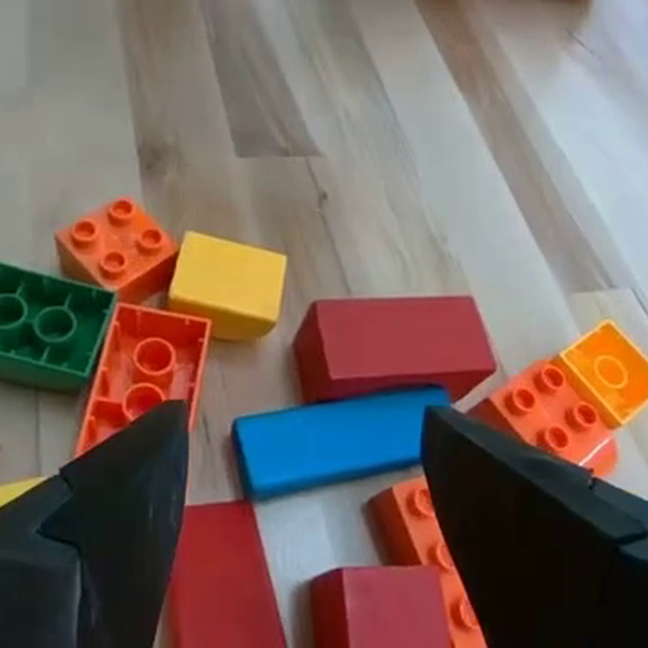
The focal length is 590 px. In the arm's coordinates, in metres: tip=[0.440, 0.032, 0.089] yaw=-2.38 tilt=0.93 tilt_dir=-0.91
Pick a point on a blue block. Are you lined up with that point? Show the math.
Blue block: pixel (337, 441)
Spot straight below the gripper: (254, 531)
Offset right in the image ~ 0.026 m
Offset up in the image ~ 0.028 m
Image right, in the arm's axes = (cos(yaw), sin(yaw)) = (cos(-2.38), sin(-2.38)) = (-0.724, -0.690)
Image up, in the arm's axes = (-sin(yaw), cos(yaw)) = (0.690, -0.724)
Move = offset right * image right + offset up * image up = 0.026 * (-0.724, -0.690) + 0.028 * (0.690, -0.724) = (0.000, -0.038) m
New position = tip + move = (0.440, 0.032) + (0.000, -0.038) = (0.440, -0.006) m
Length of the move = sqrt(0.000**2 + (-0.038)**2) = 0.038 m
Lined up (within 0.02 m)? 0.038 >= 0.02, so no
